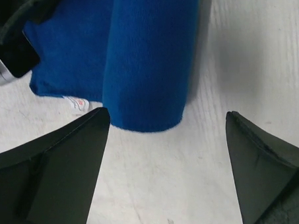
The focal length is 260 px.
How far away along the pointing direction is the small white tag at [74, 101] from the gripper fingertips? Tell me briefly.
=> 0.063 m from the fingertips.
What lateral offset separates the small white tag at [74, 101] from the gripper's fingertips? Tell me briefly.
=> About 0.093 m left.
